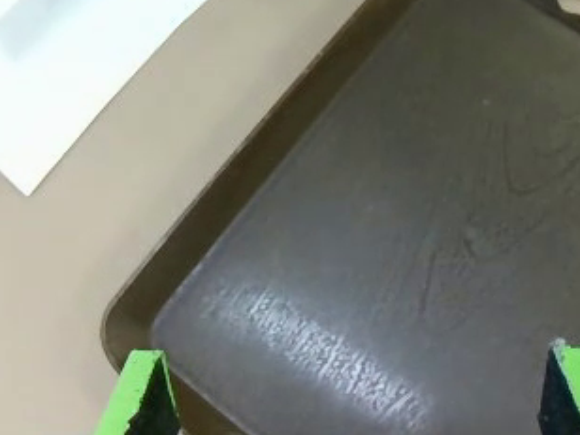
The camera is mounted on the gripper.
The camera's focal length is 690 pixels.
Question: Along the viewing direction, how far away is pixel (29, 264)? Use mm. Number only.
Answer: 405

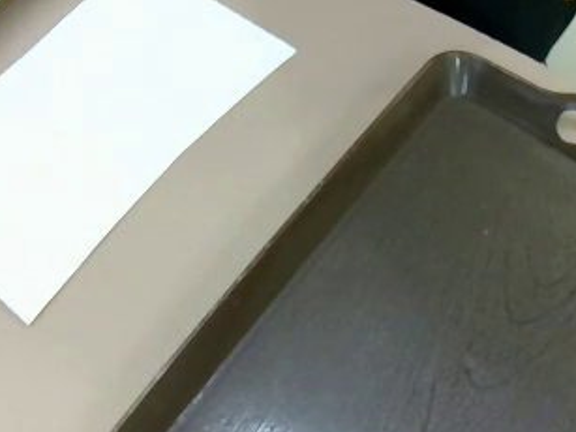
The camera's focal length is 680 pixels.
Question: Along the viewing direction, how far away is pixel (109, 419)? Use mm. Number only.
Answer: 377

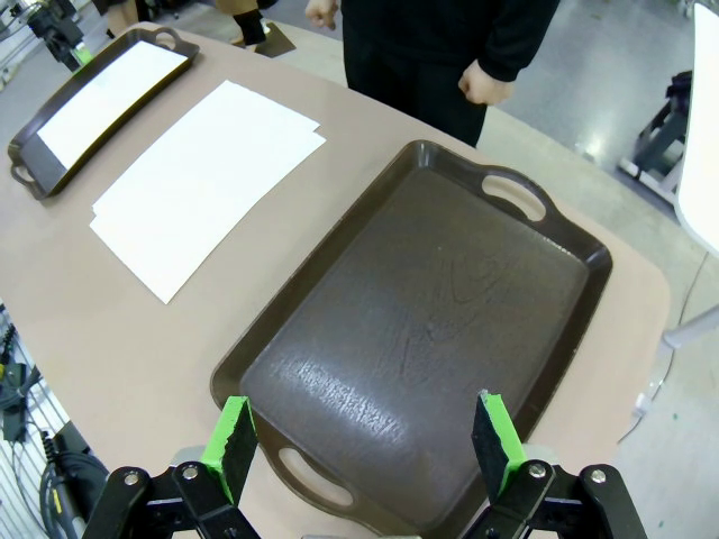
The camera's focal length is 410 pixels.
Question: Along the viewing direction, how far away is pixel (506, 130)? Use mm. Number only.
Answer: 1445

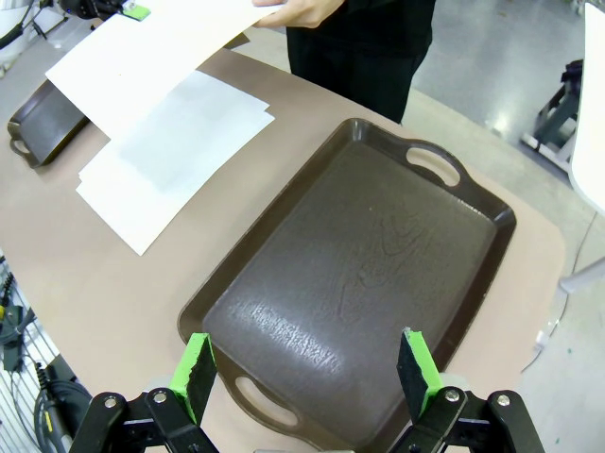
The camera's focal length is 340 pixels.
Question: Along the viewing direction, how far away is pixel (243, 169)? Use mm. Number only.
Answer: 436

